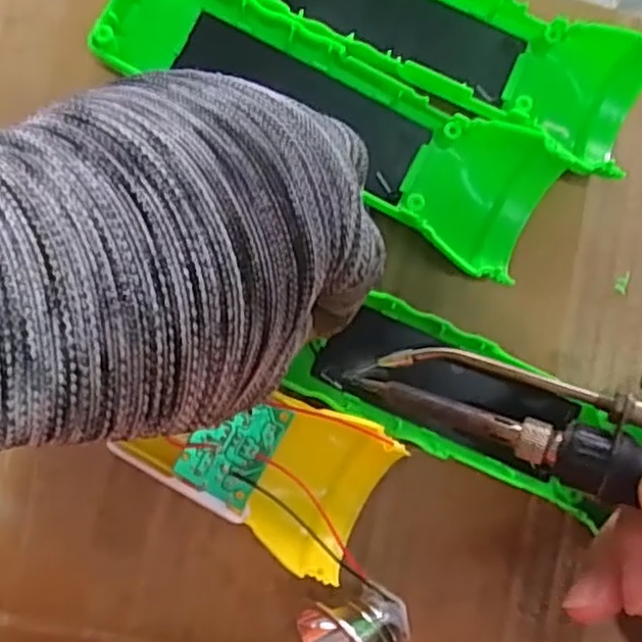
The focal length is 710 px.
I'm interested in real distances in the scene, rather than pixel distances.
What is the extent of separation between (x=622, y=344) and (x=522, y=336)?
1.53 inches

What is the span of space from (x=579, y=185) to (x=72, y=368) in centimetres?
21.5

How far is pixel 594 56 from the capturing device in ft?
0.861

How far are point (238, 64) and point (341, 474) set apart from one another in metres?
0.151

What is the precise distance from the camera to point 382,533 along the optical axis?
0.259 m

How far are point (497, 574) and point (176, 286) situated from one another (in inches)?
7.27

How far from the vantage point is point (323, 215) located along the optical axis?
0.516 ft

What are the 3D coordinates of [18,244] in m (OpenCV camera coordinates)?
(-0.058, -0.015, 0.134)

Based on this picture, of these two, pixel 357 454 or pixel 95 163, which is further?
pixel 357 454

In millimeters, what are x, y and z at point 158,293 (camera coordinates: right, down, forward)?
(-32, -5, 139)

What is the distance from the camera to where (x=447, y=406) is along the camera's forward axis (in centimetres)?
23.1

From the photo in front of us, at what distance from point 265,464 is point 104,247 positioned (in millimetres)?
109

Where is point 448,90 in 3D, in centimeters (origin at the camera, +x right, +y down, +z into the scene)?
(4.4, -8.1, 25.1)

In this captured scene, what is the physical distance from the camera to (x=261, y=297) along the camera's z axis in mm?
149

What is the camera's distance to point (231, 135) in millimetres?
152

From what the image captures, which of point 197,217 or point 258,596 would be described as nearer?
point 197,217

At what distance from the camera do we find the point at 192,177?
0.146 m

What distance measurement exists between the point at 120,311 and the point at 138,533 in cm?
13.5

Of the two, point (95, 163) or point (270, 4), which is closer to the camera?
point (95, 163)

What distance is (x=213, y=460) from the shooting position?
225 millimetres

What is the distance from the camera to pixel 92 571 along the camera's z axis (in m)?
0.242
